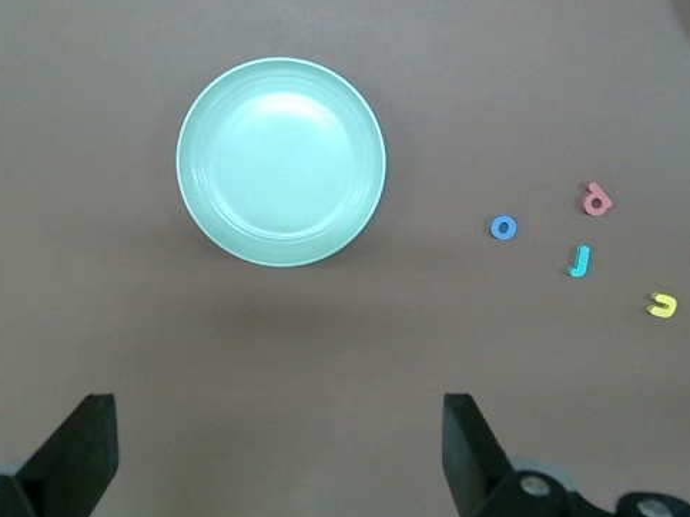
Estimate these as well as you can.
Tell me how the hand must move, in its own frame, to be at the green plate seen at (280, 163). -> 2.6cm left; 6.2cm up; 38.3cm forward
